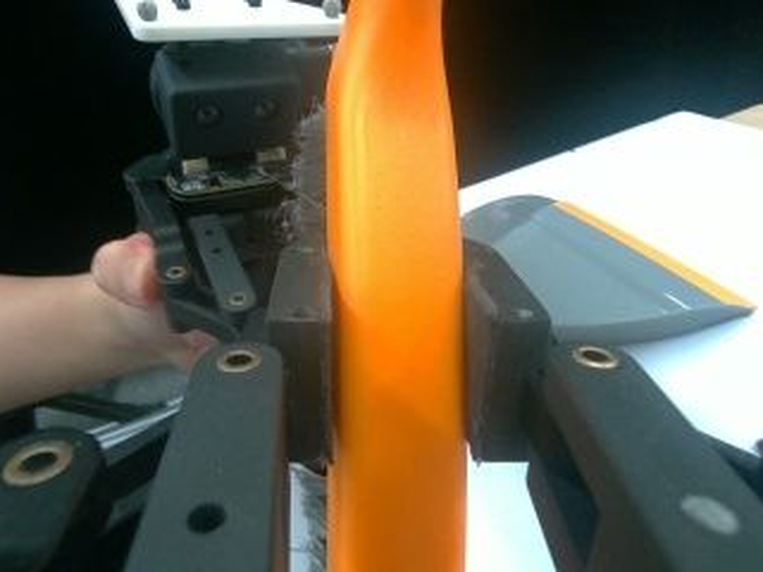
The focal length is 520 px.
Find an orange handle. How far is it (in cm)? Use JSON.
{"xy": [399, 470], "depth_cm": 8.5}
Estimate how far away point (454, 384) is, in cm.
8.7
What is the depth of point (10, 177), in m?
0.937
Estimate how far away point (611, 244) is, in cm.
36.8
